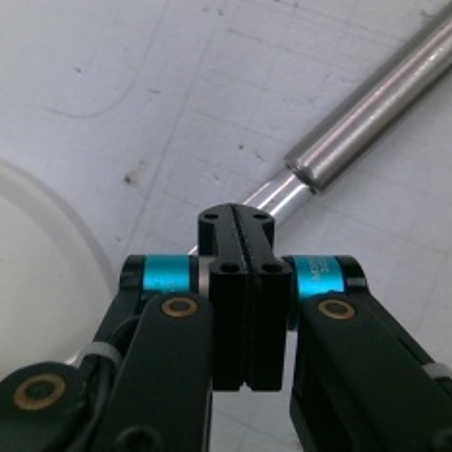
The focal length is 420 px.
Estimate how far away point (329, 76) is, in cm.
18.2
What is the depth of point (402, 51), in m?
0.177
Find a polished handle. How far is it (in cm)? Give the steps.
Pixel: (393, 87)
Endpoints: (388, 58), (420, 92)
Span in pixels = sqrt((420 - 388)^2 + (92 - 58)^2) = 47 px
Real span ≈ 2.0 cm
Distance from the camera = focal length * real span / span in pixels = 420 * 2.0 / 47 = 17.9 cm
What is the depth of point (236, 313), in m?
0.075
